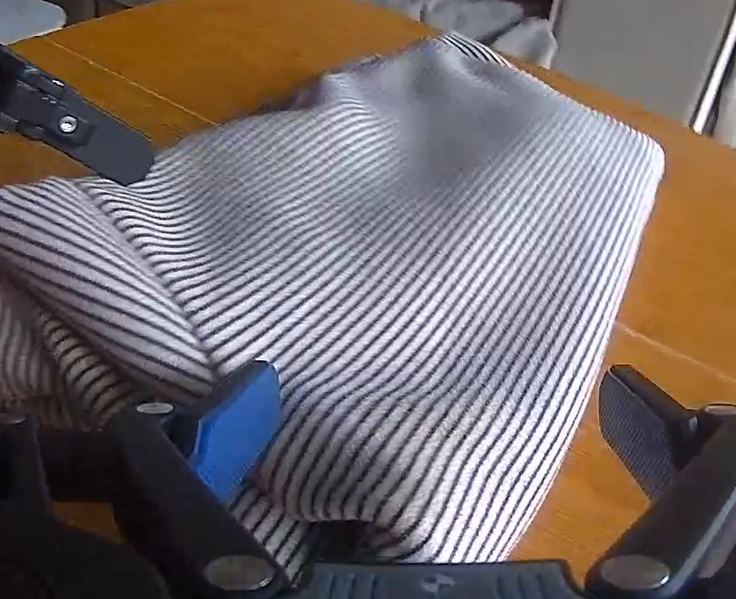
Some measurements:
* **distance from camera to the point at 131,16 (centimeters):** 46.4
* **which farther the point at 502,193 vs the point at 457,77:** point at 457,77
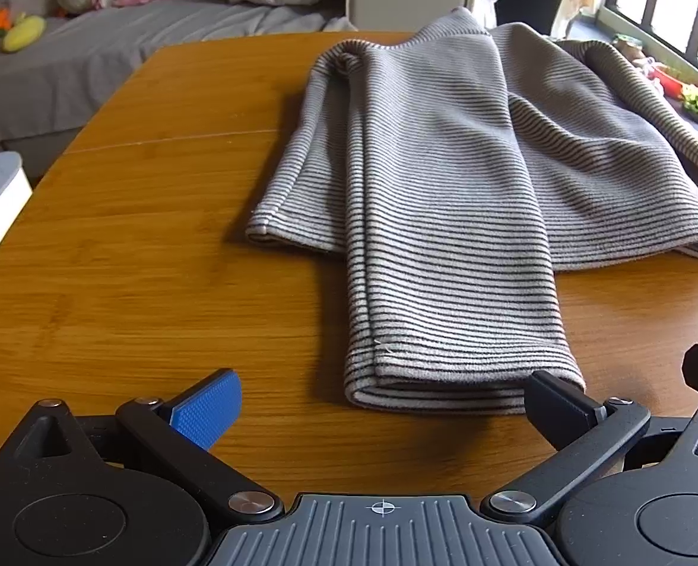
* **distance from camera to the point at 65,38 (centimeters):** 89.8
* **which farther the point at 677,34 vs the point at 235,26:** point at 677,34
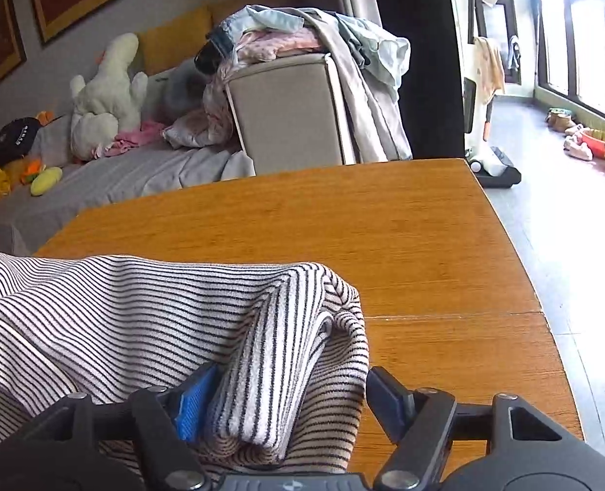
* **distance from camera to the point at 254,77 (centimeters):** 75.2
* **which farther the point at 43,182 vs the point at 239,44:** point at 43,182
